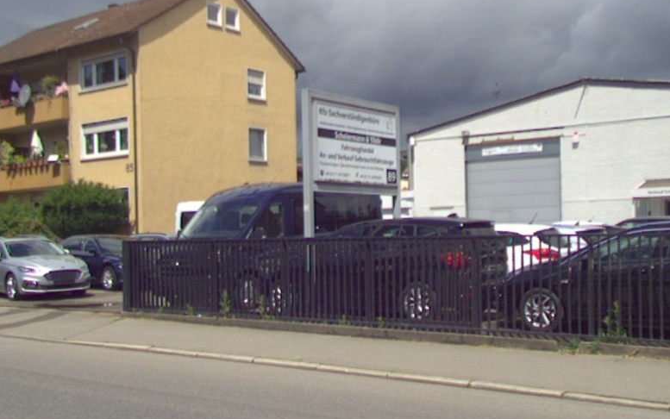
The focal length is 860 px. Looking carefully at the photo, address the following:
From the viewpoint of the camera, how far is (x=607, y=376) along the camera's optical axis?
894 cm

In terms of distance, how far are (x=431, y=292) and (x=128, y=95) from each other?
78.2 ft

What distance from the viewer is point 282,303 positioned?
13.3 meters

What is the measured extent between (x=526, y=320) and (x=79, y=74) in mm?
28303

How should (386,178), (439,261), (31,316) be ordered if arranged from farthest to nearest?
(31,316) > (386,178) > (439,261)

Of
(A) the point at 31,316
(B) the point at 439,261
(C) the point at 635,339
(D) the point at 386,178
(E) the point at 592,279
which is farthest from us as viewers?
(A) the point at 31,316

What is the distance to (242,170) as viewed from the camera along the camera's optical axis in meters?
38.0

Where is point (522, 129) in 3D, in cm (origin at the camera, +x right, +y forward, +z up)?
(712, 3316, 294)

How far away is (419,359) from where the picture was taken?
33.6ft

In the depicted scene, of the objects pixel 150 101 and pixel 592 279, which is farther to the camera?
pixel 150 101

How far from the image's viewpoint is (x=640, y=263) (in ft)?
35.8

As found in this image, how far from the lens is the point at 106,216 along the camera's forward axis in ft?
104

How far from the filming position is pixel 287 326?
42.7 ft

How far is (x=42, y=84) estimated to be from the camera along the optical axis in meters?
39.6

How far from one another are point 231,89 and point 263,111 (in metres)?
2.17

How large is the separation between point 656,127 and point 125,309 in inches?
813

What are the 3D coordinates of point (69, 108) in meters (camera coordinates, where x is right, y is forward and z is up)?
(-11.26, 36.07, 4.18)

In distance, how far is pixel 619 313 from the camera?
34.8 ft

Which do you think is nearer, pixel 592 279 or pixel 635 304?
pixel 635 304

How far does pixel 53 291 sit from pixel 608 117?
20.7m

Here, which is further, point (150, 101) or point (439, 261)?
point (150, 101)

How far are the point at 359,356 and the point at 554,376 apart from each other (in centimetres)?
265

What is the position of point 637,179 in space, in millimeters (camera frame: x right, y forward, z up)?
(10593, 30609, 993)
